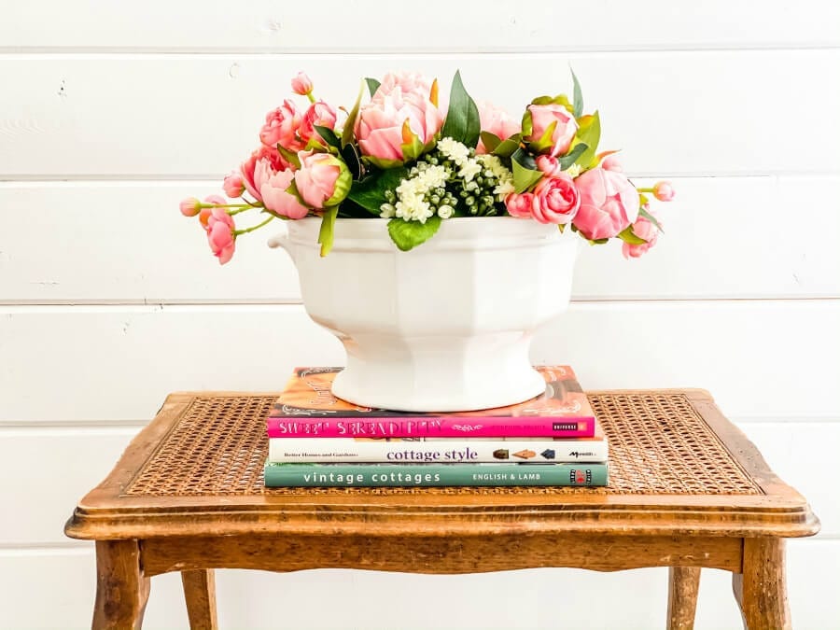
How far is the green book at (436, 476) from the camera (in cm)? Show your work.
Edge pixels: (264, 474), (609, 474)
Actual size: about 31.1 cm
Size in pixels = 609 - 264 = 345 px
Focal length: about 930 px
Distance from the camera = focal length * actual size / size in pixels = 930 * 31.1 / 345 = 83.8 cm
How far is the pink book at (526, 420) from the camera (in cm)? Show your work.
Edge pixels: (269, 411), (593, 411)
Actual size: about 29.5 cm
Size in pixels = 593 - 269 = 324 px
Distance from the camera = focal length * actual size / size in pixels = 930 * 29.5 / 324 = 84.7 cm
